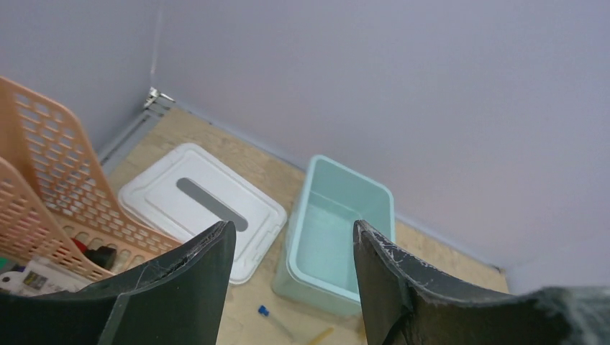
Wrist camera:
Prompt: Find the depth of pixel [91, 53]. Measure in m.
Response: 0.482 m

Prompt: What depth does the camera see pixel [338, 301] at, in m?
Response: 0.563 m

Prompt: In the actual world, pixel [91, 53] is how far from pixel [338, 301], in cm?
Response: 58.6 cm

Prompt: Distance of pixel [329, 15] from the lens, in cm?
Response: 55.9 cm

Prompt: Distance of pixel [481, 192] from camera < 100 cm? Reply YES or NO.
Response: YES

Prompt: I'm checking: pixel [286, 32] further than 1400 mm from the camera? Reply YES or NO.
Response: NO

